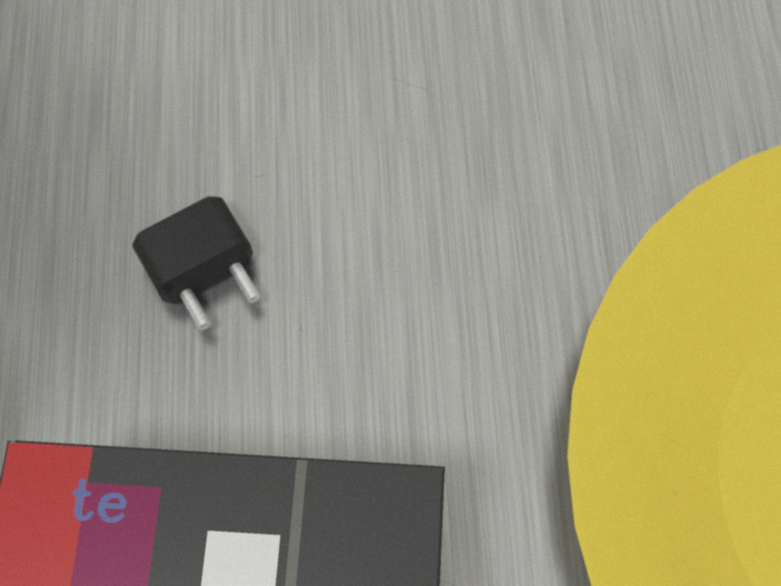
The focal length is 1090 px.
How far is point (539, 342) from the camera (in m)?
0.375
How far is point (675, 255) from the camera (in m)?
0.365
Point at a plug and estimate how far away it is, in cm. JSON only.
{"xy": [195, 254], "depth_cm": 36.8}
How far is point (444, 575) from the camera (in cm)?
34.7
